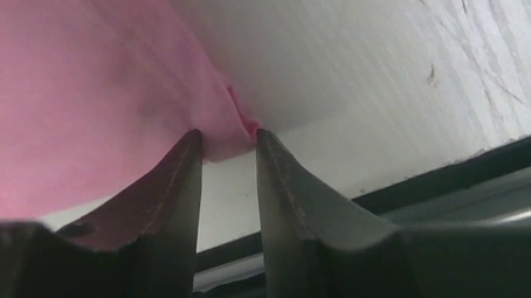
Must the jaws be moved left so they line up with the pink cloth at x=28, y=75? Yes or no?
yes

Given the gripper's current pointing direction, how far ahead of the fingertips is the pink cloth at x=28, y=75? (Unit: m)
about 0.011 meters

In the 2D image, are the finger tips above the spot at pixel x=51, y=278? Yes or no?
yes

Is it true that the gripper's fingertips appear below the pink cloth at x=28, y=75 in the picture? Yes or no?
yes

